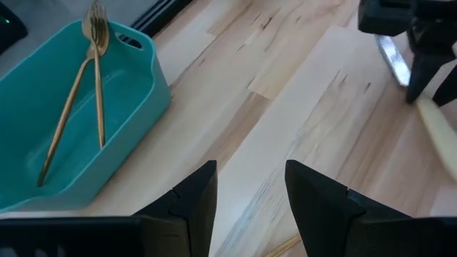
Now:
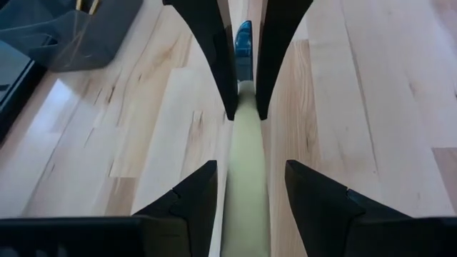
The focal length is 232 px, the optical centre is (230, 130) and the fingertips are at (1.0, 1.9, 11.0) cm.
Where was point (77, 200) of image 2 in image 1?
[213, 99]
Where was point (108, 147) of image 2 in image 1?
[253, 65]
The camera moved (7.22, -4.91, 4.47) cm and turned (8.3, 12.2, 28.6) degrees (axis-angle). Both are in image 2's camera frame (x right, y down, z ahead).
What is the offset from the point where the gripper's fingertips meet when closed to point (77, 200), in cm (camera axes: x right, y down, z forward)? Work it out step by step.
Match in image 1: (213, 99)
Lens distortion: small
Corrected for the turn = (213, 99) rotated by (-8.3, -12.2, -28.6) degrees = (159, 156)
Shift in x = 159 - 77 = 82 px
Pixels from centre = 159 - 230 = -71 px
Depth = (focal length × move right - pixels from centre × move ahead) / shift = (232 × 7.22 - (-71) × 4.47) / 82 = (1675.04 - (-317.37)) / 82 = 1992.41 / 82 = 24.3 cm
Right of the camera ≈ -16.2 cm
Down from the camera ≈ 7.5 cm
Offset = (right, down, depth) - fingertips = (-16.2, 7.5, 24.3) - (1.0, 1.9, 11.0) = (-17.2, 5.6, 13.3) cm
Between the fingers? no
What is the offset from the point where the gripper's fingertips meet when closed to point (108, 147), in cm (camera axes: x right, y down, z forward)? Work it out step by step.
Match in image 1: (253, 65)
Lens distortion: small
Corrected for the turn = (253, 65) rotated by (-8.3, -12.2, -28.6) degrees = (180, 107)
Shift in x = 180 - 108 = 72 px
Pixels from centre = 180 - 230 = -50 px
Depth = (focal length × move right - pixels from centre × move ahead) / shift = (232 × 7.22 - (-50) × 4.47) / 72 = (1675.04 - (-223.5)) / 72 = 1898.54 / 72 = 26.4 cm
Right of the camera = (x - centre x) × depth / focal length = (108 - 230) × 26.4 / 232 = -13.9 cm
Down from the camera = (y - centre y) × depth / focal length = (147 - 130) × 26.4 / 232 = 1.9 cm
Offset = (right, down, depth) - fingertips = (-13.9, 1.9, 26.4) - (1.0, 1.9, 11.0) = (-14.9, 0.0, 15.4) cm
Between the fingers? no
